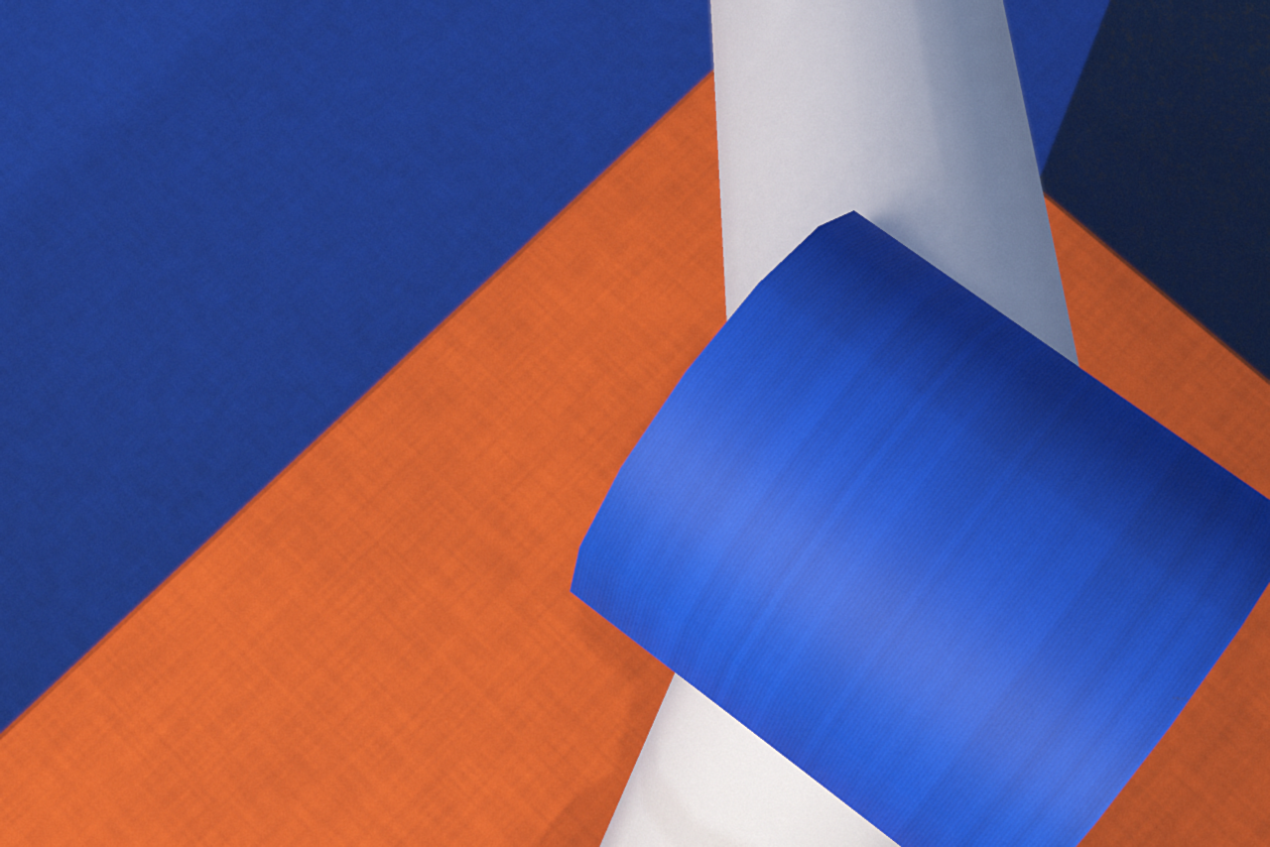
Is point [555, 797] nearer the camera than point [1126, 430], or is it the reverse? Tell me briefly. Point [1126, 430] is closer.
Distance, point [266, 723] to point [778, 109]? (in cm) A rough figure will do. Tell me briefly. roughly 31 centimeters
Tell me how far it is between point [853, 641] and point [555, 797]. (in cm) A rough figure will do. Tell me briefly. roughly 32 centimeters
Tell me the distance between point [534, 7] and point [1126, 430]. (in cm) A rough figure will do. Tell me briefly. Roughly 113 centimeters in a straight line.
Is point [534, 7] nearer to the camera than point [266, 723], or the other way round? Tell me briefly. I'd say point [266, 723].
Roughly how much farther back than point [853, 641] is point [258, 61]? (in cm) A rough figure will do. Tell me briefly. I'd say 109 centimeters.
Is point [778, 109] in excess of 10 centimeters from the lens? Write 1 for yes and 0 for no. 1
